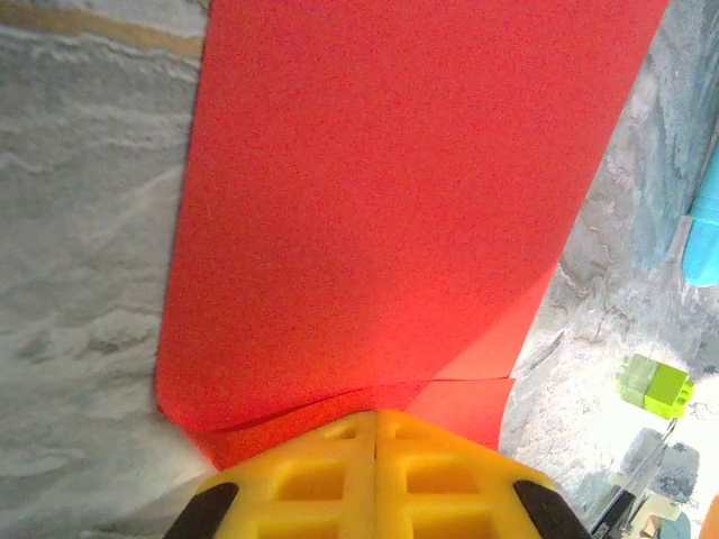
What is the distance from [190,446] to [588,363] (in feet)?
0.607

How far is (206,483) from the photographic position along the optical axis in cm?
6.4

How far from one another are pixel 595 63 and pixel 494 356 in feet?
0.268

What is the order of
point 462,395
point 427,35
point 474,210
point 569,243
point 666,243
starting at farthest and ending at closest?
point 666,243 > point 569,243 > point 462,395 > point 474,210 > point 427,35

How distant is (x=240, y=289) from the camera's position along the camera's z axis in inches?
2.44

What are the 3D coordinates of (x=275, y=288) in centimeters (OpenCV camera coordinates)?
(-1.3, 0.3, 6.6)

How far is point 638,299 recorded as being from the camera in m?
0.229

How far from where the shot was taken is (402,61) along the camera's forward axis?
0.069 meters

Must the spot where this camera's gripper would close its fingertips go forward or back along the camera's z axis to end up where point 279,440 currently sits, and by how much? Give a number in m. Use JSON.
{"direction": "back", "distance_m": 0.017}

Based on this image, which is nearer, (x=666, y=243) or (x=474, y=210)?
(x=474, y=210)

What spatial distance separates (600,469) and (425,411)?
266mm

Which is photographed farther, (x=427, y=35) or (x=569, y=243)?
(x=569, y=243)

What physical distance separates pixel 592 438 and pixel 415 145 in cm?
24.7

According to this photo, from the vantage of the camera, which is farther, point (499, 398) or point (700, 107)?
point (700, 107)

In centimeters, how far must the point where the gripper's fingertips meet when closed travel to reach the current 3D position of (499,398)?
5.7

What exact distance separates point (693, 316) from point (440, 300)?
413 mm

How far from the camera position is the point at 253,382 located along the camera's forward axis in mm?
69

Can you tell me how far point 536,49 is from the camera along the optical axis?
0.300 feet

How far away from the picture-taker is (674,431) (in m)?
0.587

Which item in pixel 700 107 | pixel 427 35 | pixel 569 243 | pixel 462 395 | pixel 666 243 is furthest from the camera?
pixel 666 243

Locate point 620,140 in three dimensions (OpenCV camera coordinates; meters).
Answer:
(0.085, -0.043, 0.144)

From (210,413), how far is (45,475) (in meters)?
0.020

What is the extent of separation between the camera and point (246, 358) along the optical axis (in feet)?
0.218

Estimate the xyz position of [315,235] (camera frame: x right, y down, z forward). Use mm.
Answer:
(-8, -5, 68)

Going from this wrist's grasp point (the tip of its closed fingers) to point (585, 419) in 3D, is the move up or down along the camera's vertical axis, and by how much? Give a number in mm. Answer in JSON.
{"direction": "down", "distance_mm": 43}

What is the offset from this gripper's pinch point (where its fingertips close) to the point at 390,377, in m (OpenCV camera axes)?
(0.004, -0.012, 0.000)

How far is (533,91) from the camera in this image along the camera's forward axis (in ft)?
0.313
